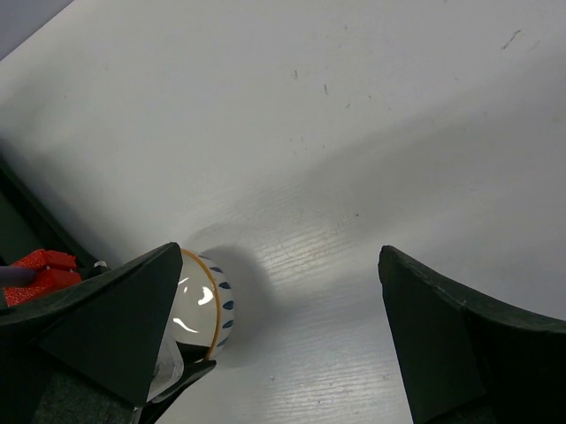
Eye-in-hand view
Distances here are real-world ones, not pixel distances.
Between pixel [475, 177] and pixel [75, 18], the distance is 56 centimetres.
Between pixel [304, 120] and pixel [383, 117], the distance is 7 centimetres.
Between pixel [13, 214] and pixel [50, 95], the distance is 21 centimetres.
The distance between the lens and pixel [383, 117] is 30 centimetres.
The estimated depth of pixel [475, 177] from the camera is 26 centimetres.
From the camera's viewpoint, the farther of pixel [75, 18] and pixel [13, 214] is pixel [75, 18].
